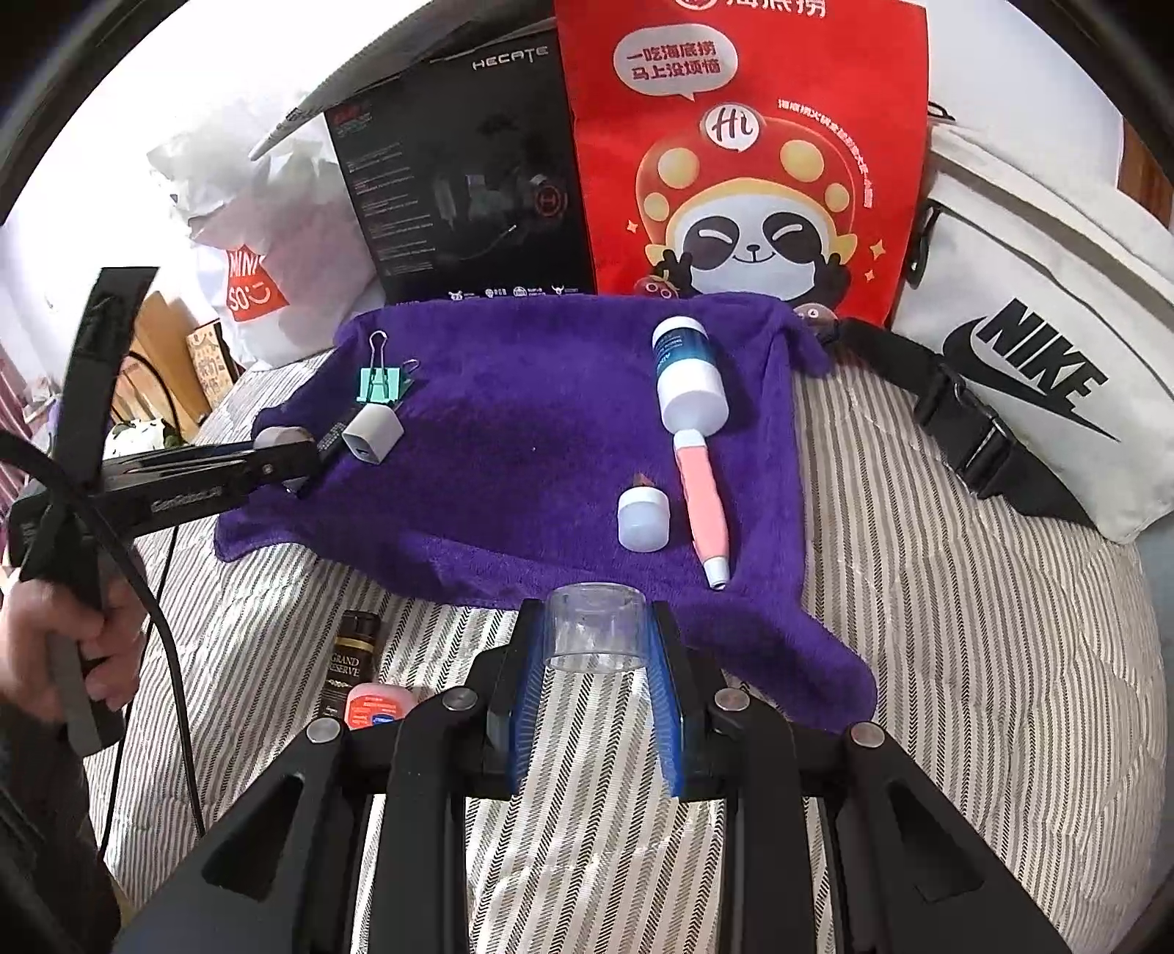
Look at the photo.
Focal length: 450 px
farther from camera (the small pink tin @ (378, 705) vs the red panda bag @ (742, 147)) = The red panda bag
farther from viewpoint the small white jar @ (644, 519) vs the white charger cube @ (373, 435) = The white charger cube
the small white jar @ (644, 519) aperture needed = 23 millimetres
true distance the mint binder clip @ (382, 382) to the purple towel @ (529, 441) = 135 millimetres
